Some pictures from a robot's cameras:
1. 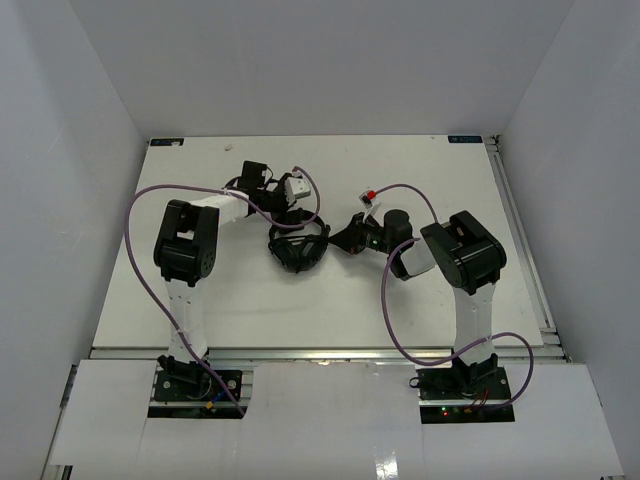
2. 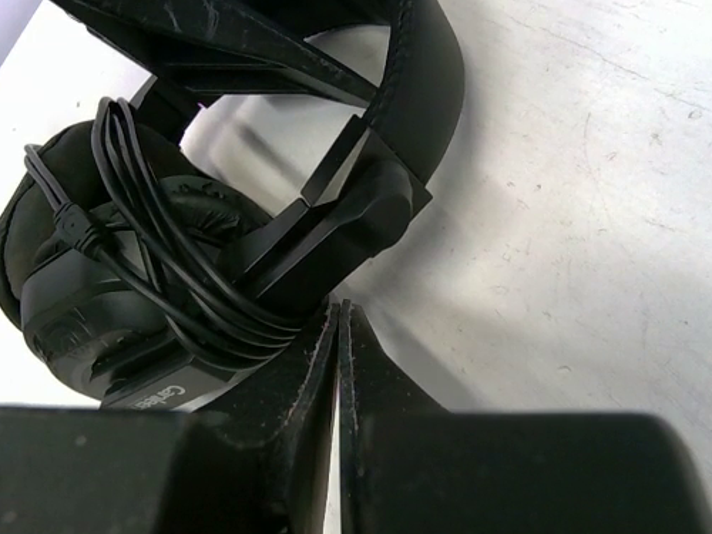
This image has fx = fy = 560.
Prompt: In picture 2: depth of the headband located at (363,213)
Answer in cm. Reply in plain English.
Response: The distance between the camera and the headband located at (363,213) comes out to 13.0 centimeters.

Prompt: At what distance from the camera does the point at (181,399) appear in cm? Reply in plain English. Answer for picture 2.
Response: The point at (181,399) has a depth from the camera of 16.7 centimeters.

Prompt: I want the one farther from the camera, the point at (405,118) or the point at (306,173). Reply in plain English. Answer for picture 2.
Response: Of the pair the point at (405,118) and the point at (306,173), the one farther out is the point at (306,173).

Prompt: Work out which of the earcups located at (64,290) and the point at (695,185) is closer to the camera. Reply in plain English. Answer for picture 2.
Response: Checking the earcups located at (64,290) against the point at (695,185), the one with less depth is the point at (695,185).

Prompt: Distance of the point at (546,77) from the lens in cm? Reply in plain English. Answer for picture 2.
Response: The distance between the lens and the point at (546,77) is 16.5 centimeters.

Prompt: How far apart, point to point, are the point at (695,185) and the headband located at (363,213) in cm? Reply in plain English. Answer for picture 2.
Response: Taking depth into account, the point at (695,185) and the headband located at (363,213) are 7.9 centimeters apart.

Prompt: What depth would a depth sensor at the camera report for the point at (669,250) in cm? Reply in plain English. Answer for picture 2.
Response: The distance from the camera to the point at (669,250) is 12.9 centimeters.

